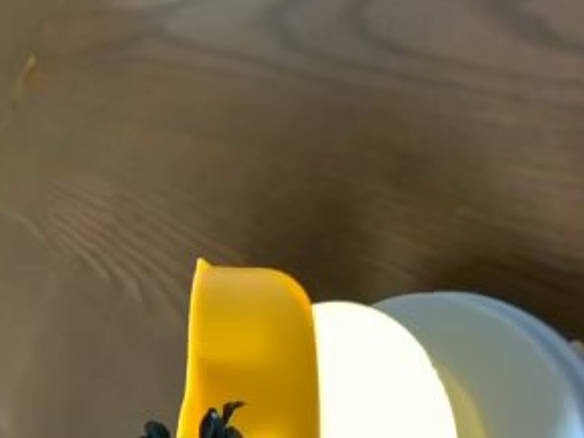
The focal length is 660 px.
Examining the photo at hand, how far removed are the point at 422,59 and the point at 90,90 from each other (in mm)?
451

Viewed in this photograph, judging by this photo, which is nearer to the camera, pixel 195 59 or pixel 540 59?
pixel 540 59

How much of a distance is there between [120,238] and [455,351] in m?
0.368

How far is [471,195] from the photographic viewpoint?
0.356 meters

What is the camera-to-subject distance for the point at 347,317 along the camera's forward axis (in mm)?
272

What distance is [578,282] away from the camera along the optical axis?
306mm

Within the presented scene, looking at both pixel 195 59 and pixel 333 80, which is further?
pixel 195 59

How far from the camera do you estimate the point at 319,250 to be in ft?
1.346

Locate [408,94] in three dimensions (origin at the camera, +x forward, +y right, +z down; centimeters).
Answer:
(41.0, 6.6, -7.3)

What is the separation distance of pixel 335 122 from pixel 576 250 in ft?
0.586

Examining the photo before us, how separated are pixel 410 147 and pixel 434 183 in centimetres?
3.1

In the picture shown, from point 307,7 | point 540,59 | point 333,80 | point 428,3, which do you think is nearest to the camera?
point 540,59

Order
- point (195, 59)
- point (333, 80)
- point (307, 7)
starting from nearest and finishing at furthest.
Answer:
point (333, 80) → point (307, 7) → point (195, 59)

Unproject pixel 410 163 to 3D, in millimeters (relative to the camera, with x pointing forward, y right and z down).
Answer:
(389, 64, -31)

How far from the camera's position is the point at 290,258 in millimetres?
424

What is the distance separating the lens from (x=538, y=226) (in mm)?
327

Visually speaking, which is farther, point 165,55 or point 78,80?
point 78,80

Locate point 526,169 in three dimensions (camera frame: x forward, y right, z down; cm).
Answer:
(34.3, 11.0, -2.3)

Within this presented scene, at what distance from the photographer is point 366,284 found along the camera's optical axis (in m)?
0.378

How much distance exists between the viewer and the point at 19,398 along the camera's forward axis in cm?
59.9

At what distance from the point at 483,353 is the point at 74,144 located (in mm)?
558

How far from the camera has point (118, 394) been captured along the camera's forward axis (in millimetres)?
494

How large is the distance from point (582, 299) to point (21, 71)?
0.827m
